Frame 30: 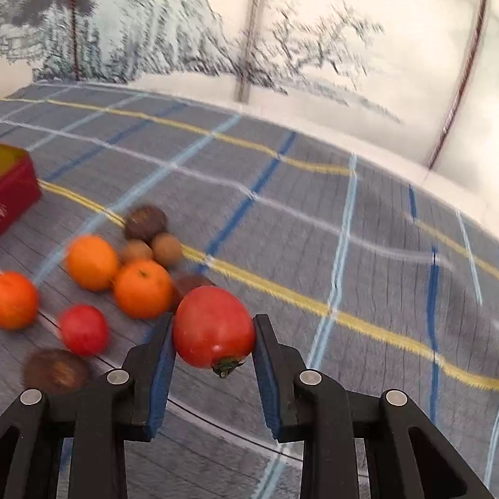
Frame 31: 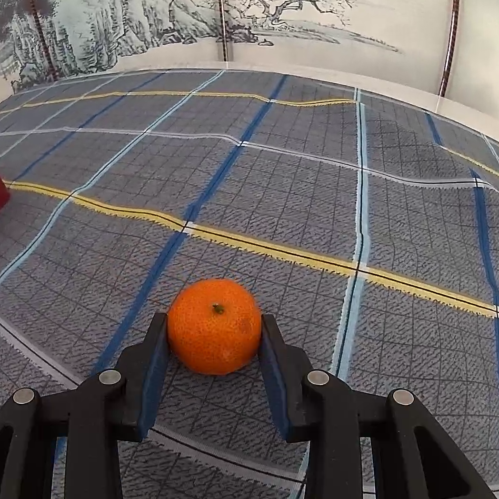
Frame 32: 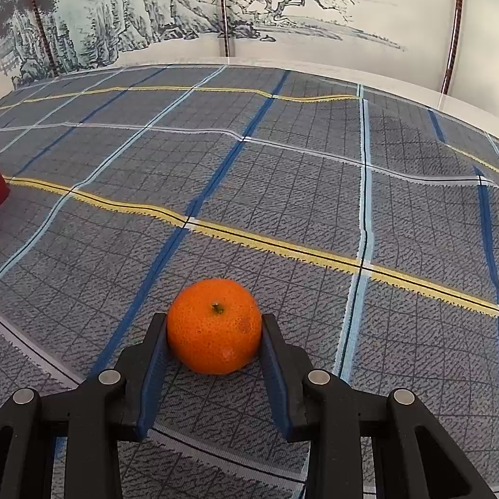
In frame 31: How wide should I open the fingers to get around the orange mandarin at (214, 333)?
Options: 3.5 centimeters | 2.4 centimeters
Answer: 3.5 centimeters
